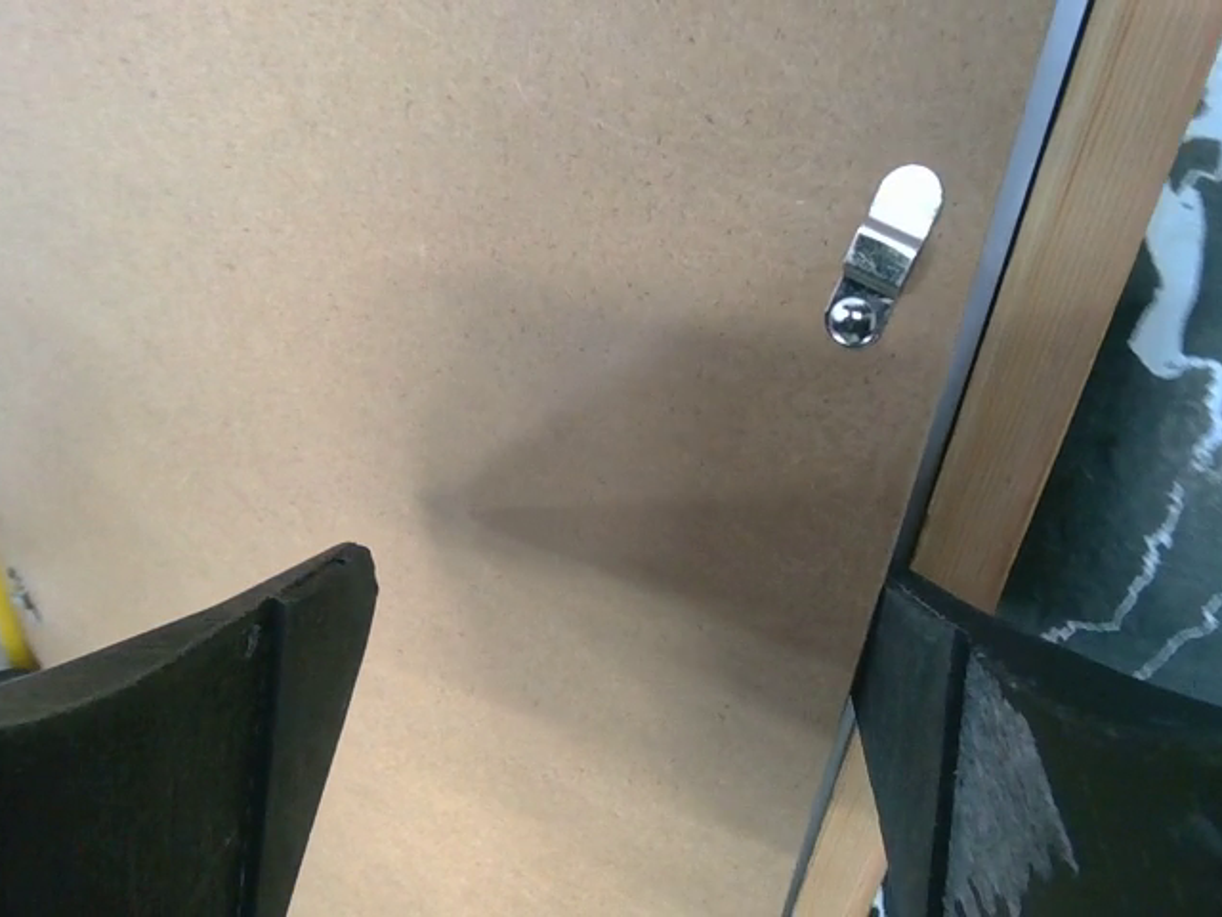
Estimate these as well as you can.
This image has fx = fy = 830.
What is the true length of the small metal clip, not its size in pixels? Answer in cm. Answer in JSON.
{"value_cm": 2.6}
Depth to the small metal clip, please. Answer in cm. Answer in JSON.
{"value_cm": 11.1}
